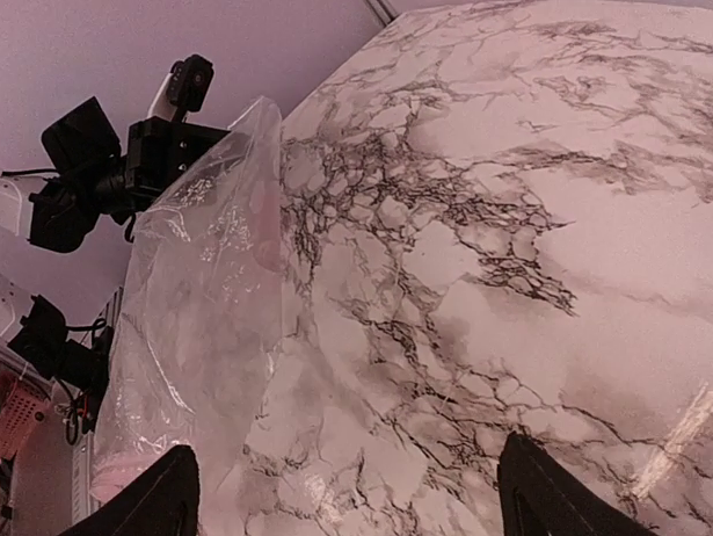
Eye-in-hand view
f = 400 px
the surface at [543, 494] or the surface at [453, 245] farther away: surface at [453, 245]
the surface at [524, 499] or the surface at [555, 102] farther away: surface at [555, 102]
the surface at [62, 226] depth (from camera) (meters): 0.341
